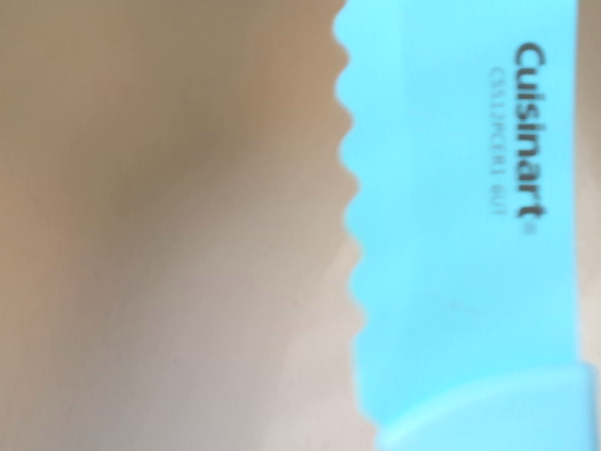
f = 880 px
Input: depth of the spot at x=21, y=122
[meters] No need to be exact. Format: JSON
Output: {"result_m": 0.20}
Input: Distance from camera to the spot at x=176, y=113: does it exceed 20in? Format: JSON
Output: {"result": false}
